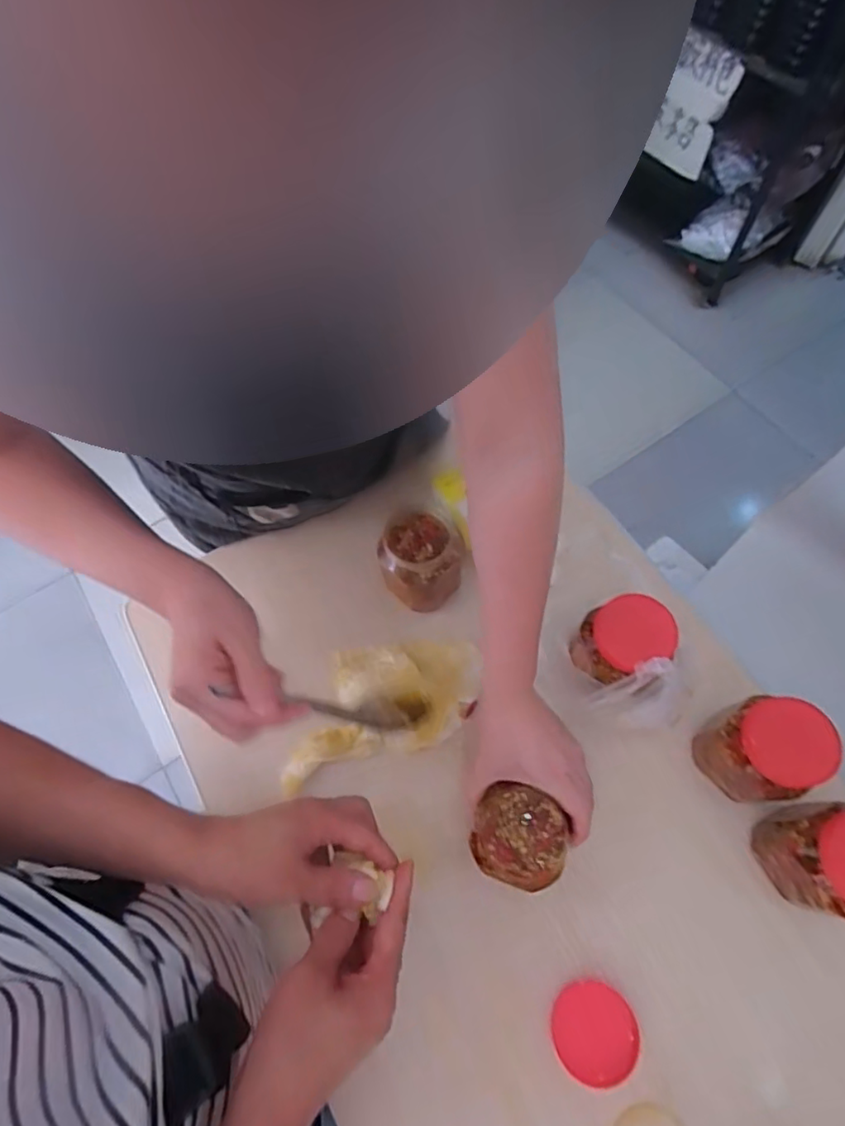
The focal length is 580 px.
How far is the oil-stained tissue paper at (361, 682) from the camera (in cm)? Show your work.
Endpoints: (285, 765), (475, 695)
Real size ~ 21.7 cm
Size in the image = sqrt((475 - 285)**2 + (765 - 695)**2) = 202 px
Depth = focal length * real size / size in the image = 580 * 21.7 / 202 = 62.3 cm
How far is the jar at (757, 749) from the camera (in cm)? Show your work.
Endpoints: (691, 749), (842, 749)
Real size ~ 13.1 cm
Size in the image = 842 - 691 = 151 px
Depth = focal length * real size / size in the image = 580 * 13.1 / 151 = 50.3 cm
